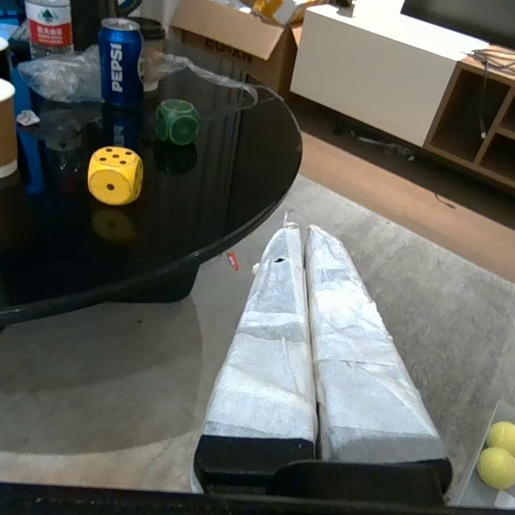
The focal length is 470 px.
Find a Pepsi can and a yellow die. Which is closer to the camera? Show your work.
Pepsi can: at (121, 61), depth ≈ 67.8 cm
Yellow die: at (114, 175), depth ≈ 49.5 cm
Comparison: 49.5 < 67.8
Closer to the camera: yellow die
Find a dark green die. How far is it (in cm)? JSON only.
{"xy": [177, 121], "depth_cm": 63.0}
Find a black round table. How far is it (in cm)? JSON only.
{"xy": [199, 214], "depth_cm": 53.0}
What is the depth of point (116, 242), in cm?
47.0
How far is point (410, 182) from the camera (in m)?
1.653
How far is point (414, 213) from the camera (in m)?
1.500
